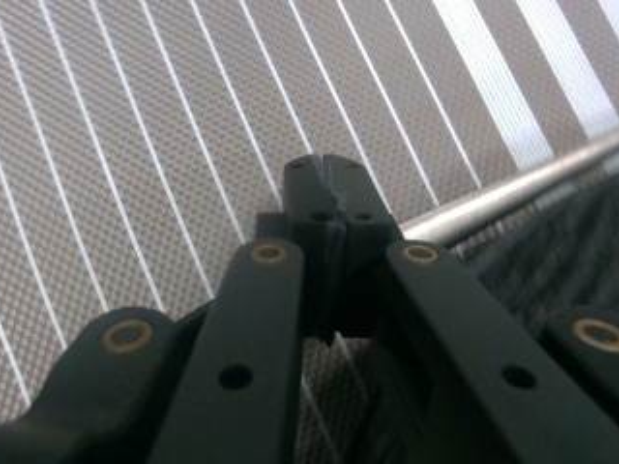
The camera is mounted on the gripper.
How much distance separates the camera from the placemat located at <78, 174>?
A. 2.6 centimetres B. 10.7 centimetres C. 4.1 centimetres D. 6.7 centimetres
B
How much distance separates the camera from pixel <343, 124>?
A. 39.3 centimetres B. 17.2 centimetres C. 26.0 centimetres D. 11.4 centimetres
D
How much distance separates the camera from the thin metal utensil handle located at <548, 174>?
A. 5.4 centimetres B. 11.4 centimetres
B
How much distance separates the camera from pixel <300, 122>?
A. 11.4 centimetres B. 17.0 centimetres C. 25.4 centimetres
A
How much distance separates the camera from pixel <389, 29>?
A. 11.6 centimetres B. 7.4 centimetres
A
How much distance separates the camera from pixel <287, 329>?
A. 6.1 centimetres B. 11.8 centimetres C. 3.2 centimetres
A
